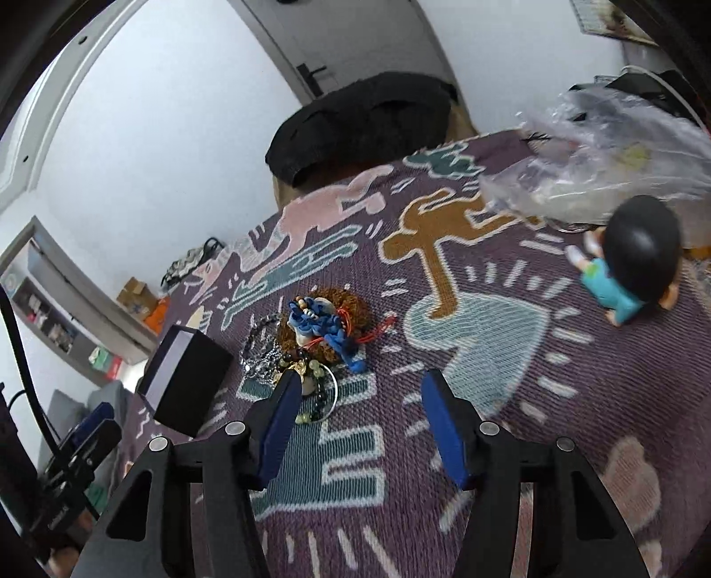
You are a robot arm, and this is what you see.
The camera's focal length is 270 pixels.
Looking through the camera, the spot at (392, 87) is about 47.8 cm away.
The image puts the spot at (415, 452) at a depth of 15.3 cm.
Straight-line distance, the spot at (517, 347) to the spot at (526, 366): 1.6 cm.
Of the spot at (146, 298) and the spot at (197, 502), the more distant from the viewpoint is the spot at (146, 298).
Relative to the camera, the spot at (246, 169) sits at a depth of 145.7 cm.
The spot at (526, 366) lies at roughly 15.2 cm from the camera.
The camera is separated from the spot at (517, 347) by 16.2 cm.
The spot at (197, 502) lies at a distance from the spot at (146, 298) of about 256.9 cm.
